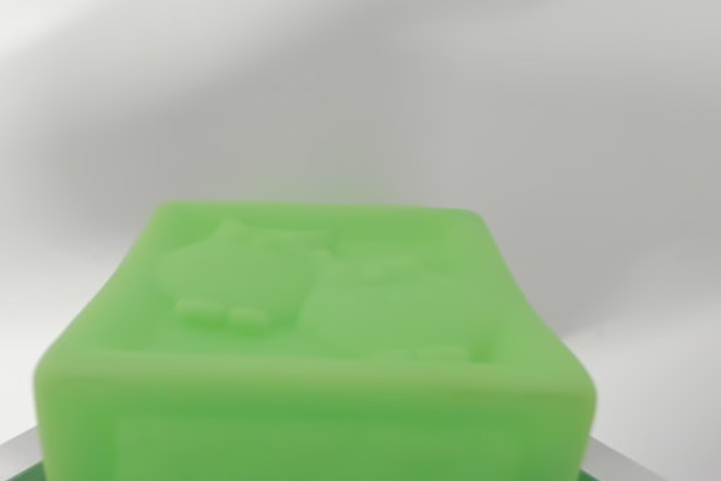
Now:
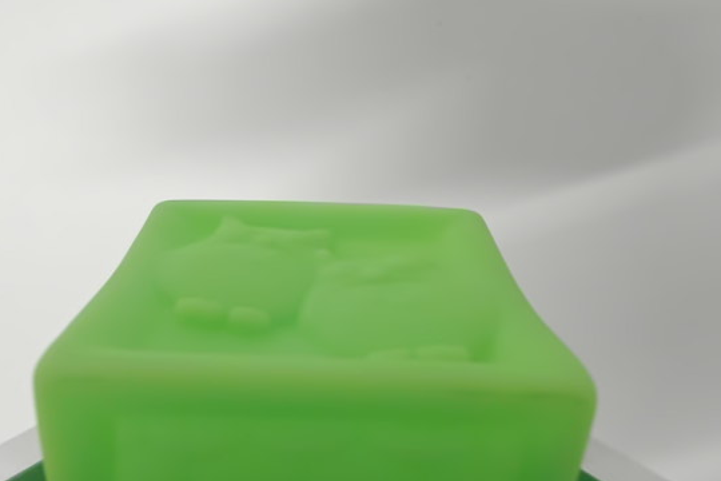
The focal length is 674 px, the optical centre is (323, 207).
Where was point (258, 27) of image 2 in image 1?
out of view
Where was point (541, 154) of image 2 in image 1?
out of view
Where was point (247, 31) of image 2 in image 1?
out of view
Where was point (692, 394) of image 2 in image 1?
out of view
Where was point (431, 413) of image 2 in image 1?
moved
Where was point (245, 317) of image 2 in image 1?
moved
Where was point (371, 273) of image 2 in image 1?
moved
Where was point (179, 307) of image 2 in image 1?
moved
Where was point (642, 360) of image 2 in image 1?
out of view
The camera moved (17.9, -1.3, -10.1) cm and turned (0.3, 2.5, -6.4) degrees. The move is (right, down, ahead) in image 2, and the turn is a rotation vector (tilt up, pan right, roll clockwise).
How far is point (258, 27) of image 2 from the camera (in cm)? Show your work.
In image 1: out of view, so can't triangulate
Depth ≈ 21.6 cm
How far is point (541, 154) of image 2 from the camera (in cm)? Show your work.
In image 1: out of view, so can't triangulate
Depth ≈ 22.8 cm
